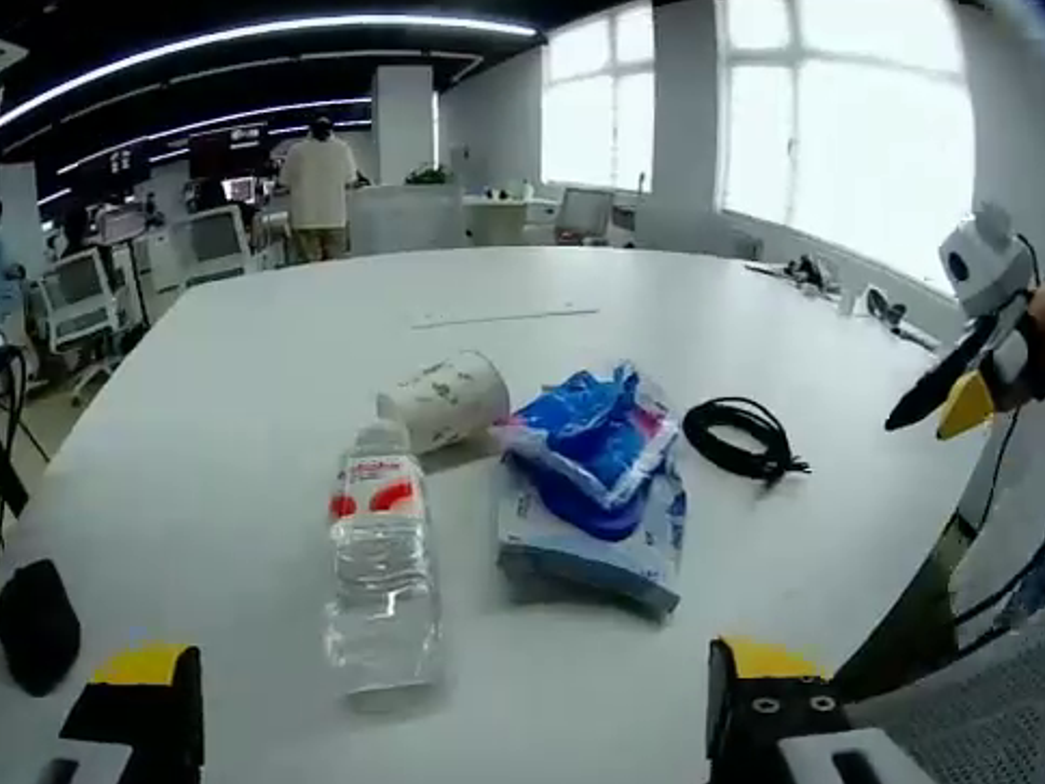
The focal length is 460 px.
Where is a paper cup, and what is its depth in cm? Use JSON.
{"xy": [452, 400], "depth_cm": 32.2}
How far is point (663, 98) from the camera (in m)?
2.297
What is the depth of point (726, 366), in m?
0.509
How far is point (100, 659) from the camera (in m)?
0.182
